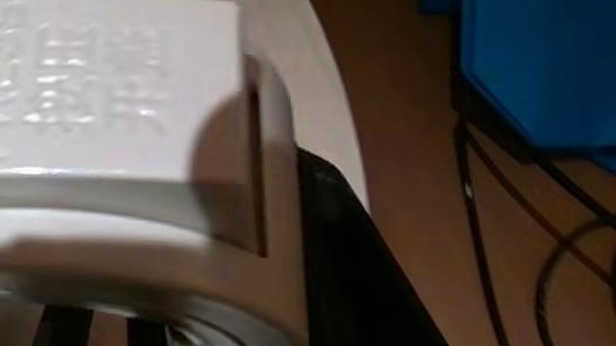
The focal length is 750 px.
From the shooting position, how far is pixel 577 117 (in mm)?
536

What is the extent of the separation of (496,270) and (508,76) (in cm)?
13.8

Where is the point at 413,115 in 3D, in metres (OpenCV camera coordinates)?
(0.079, -0.045, 0.612)

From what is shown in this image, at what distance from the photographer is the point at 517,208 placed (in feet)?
1.918

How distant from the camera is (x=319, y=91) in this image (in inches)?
10.88

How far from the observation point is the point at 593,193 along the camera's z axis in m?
0.600

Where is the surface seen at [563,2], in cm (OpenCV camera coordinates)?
(15.9, -10.8, 52.1)

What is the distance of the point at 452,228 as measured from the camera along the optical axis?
0.573m

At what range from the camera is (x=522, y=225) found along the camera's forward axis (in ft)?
1.896

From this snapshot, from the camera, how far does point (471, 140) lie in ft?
1.990

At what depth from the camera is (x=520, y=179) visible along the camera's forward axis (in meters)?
0.597

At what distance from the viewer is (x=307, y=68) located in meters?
0.280

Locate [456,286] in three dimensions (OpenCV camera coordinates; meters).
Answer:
(0.101, 0.081, 0.555)

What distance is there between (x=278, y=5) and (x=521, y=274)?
0.341 meters
